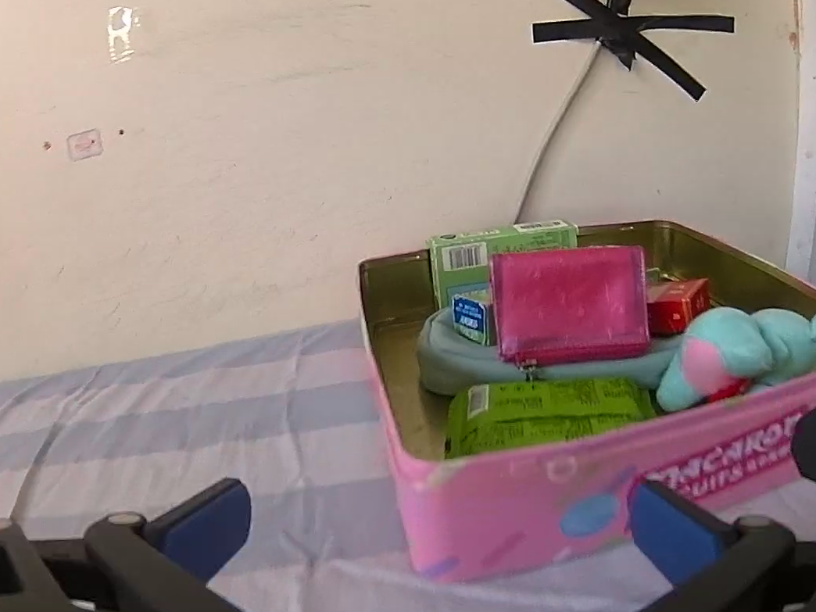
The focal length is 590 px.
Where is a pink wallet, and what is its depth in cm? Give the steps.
Position in the image: (570, 316)
Endpoints: (492, 313), (646, 300)
Apparent size = sqrt((646 - 492)^2 + (313 - 300)^2) = 155 px
Real size ≈ 9.3 cm
Depth = focal length * real size / apparent size = 590 * 9.3 / 155 = 35.4 cm
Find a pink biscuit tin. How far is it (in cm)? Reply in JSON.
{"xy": [610, 495], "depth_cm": 23.6}
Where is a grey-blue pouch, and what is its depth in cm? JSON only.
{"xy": [453, 366], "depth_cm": 36.2}
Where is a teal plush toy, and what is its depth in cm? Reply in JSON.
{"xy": [742, 355], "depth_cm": 27.6}
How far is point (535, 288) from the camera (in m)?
0.341
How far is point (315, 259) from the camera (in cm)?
49.6
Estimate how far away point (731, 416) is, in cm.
23.4
